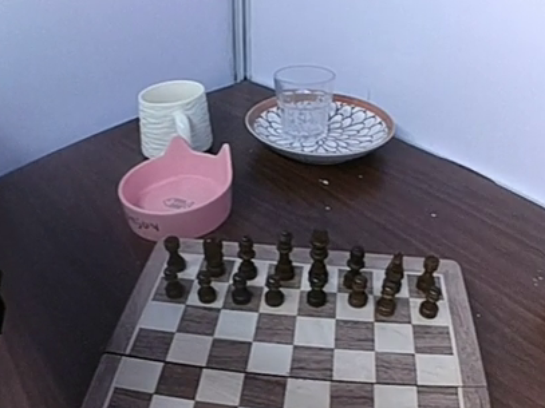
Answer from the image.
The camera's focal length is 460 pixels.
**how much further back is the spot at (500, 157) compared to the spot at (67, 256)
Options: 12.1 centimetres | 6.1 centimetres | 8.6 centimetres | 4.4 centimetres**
12.1 centimetres

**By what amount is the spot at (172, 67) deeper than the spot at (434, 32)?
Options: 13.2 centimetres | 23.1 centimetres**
23.1 centimetres

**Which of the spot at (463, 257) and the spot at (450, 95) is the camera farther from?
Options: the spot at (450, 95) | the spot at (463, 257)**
the spot at (450, 95)

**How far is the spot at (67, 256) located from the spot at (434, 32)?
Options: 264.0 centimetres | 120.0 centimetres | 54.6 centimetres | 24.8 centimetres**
54.6 centimetres

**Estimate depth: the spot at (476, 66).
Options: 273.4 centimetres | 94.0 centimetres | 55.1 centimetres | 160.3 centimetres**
55.1 centimetres

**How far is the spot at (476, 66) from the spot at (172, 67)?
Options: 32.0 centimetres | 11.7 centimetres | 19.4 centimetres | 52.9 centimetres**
52.9 centimetres

